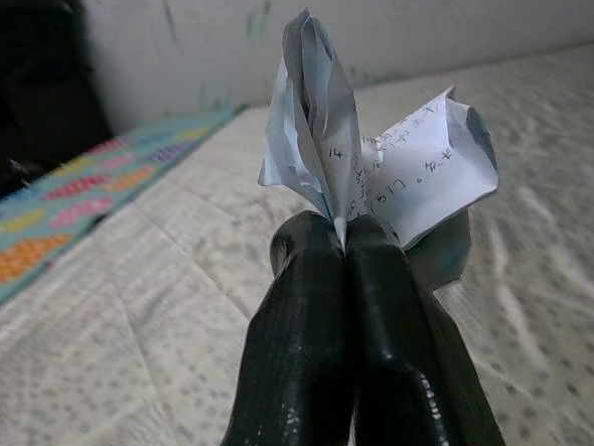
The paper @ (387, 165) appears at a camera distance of 12.8 cm.
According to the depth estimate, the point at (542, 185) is 49.1 cm from the camera.
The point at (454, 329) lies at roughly 6.8 cm from the camera.
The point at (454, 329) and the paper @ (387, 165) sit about 7.0 cm from each other.
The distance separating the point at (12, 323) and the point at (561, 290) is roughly 60.1 cm.
